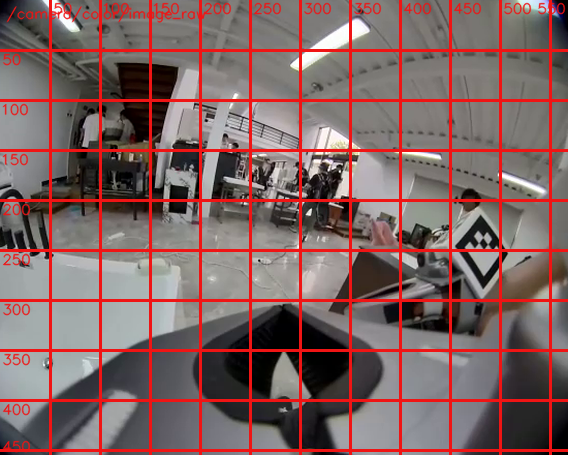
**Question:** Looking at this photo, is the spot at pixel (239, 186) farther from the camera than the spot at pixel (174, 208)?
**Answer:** Yes

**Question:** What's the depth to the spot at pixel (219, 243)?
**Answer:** Its depth is about 1.91m.

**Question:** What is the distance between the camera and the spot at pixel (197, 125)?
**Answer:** Roughly 2.96m.

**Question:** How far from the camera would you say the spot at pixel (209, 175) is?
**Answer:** It's about 2.43m away.

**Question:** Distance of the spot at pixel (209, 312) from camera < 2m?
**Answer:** Yes

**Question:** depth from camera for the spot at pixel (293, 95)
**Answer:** About 2.59m from the camera.

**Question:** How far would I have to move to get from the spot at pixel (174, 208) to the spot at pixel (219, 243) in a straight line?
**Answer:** Just about 0.93m.

